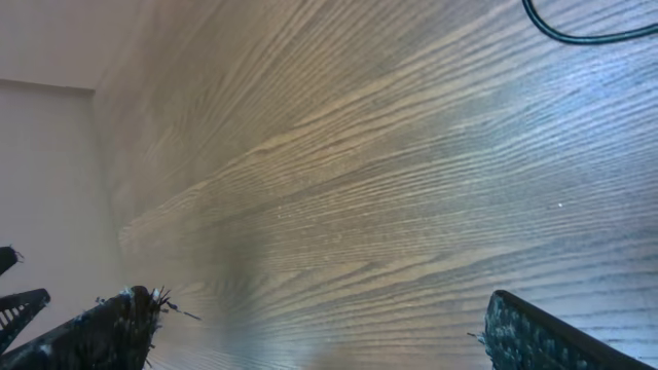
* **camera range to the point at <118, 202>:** 0.862 metres
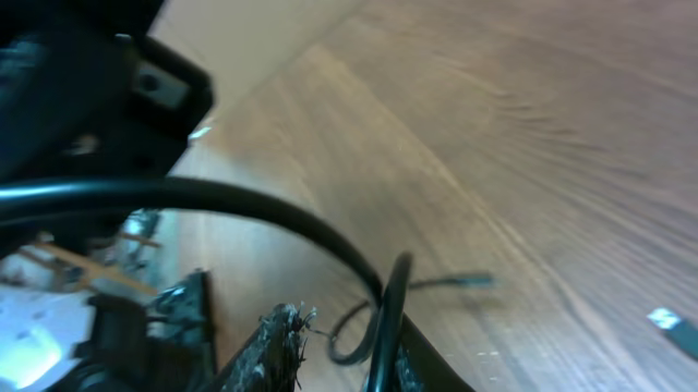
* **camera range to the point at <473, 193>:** 0.391 metres
